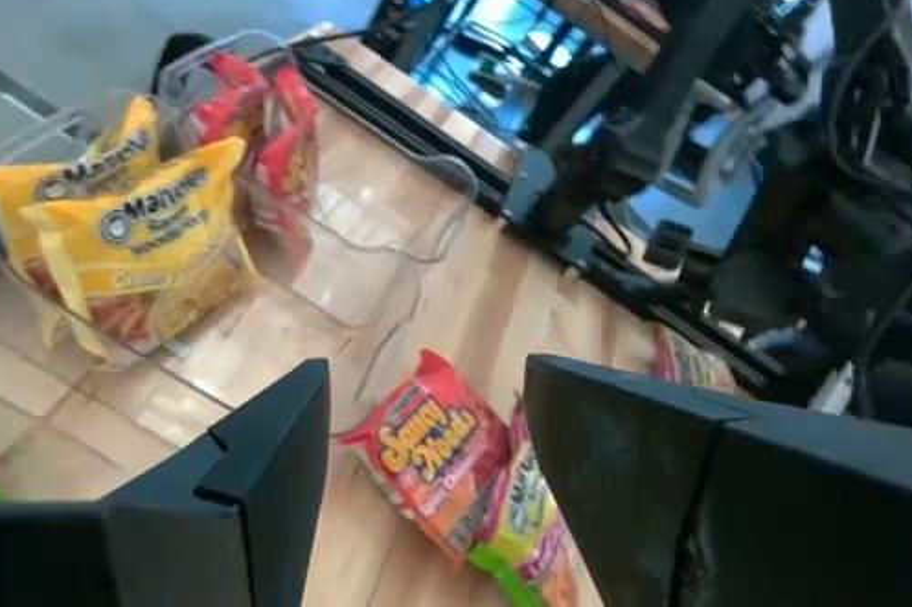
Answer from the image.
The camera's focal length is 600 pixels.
As the camera sees it, on which side, right or left, is the yellow Creamy Chicken packet seen at <142, 249> free to be touched without a sideways swipe also catching the red Spicy Chicken packet seen at <429, 440>?
Answer:
left
Imagine looking back at the camera from the far side of the scene. Would the yellow Creamy Chicken packet seen at <142, 249> be on your right or left compared to the red Spicy Chicken packet seen at <429, 440>?
Answer:
right
